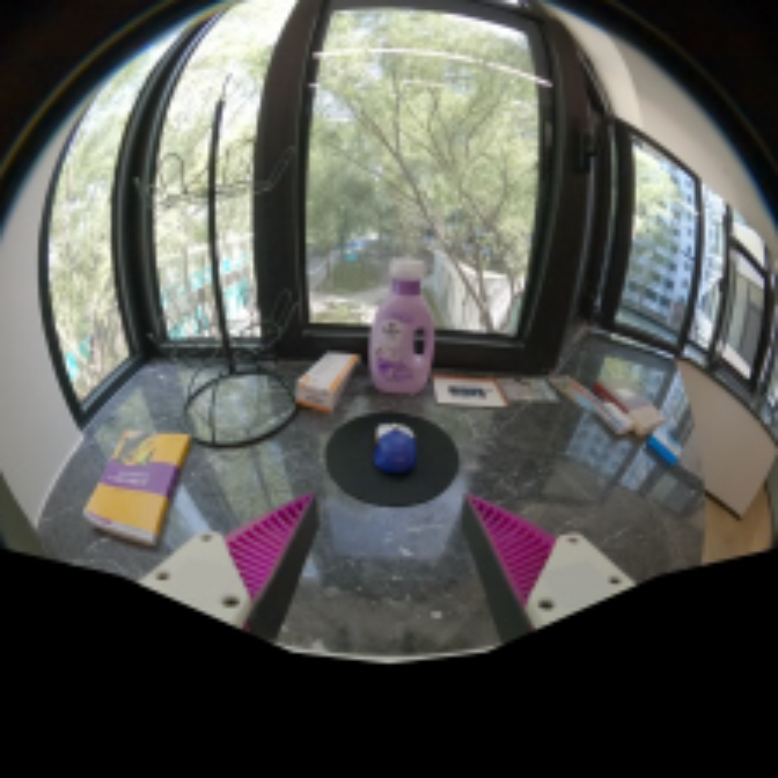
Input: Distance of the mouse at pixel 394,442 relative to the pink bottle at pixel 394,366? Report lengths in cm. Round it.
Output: Around 21 centimetres.
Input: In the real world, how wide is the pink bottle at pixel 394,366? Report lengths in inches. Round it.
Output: Looks like 5 inches.
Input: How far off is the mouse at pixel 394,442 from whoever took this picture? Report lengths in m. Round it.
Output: Looks like 0.44 metres.
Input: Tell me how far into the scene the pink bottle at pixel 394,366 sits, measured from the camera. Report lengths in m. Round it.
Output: It's roughly 0.61 metres from the lens.
